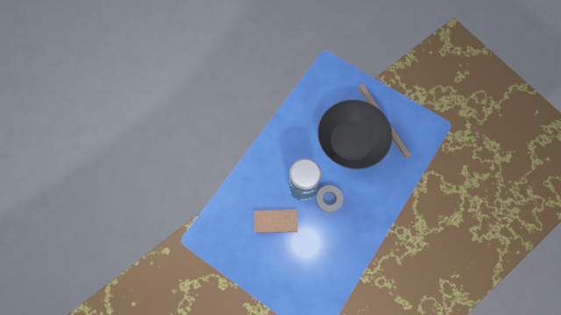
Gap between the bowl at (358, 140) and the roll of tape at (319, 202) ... 5 cm
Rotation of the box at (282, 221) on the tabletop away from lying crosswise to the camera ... 2 deg
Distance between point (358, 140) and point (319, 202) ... 18 cm
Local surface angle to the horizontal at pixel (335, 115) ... 53 deg
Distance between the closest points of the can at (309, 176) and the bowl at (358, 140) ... 5 cm
